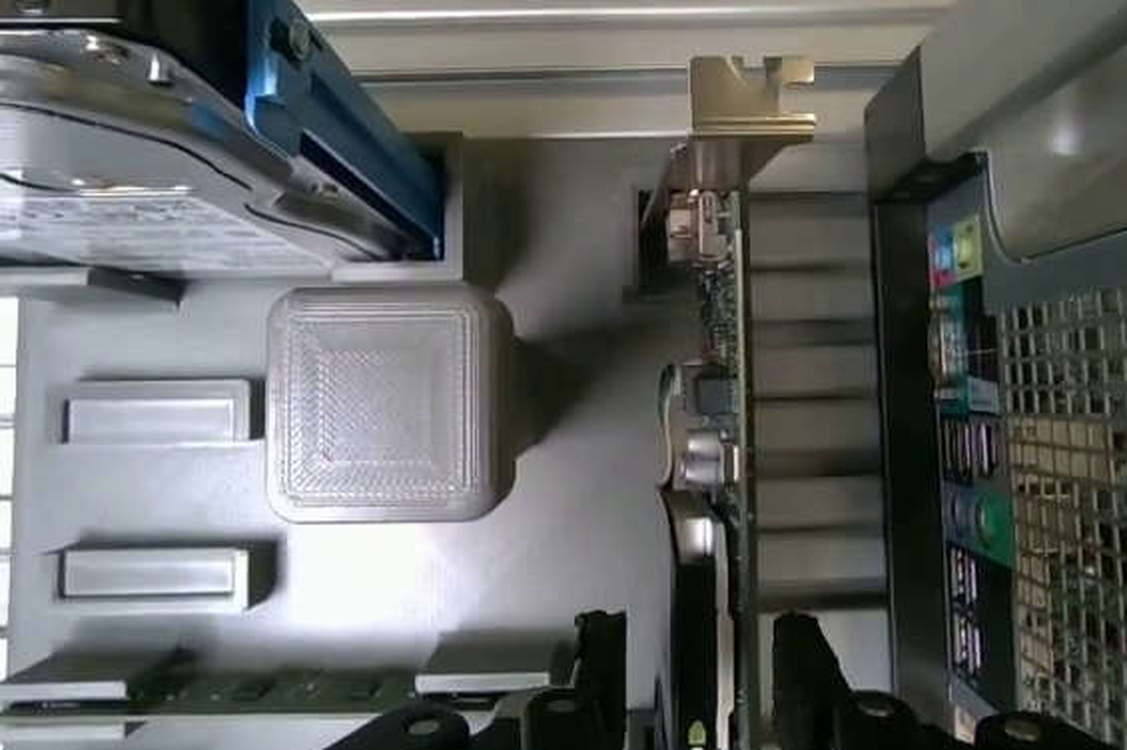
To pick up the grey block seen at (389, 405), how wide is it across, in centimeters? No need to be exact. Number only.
3
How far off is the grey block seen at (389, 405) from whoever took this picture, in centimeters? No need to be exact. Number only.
9
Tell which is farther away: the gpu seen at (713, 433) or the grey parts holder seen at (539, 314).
grey parts holder
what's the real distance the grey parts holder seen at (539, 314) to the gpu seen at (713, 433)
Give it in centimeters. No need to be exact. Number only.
9
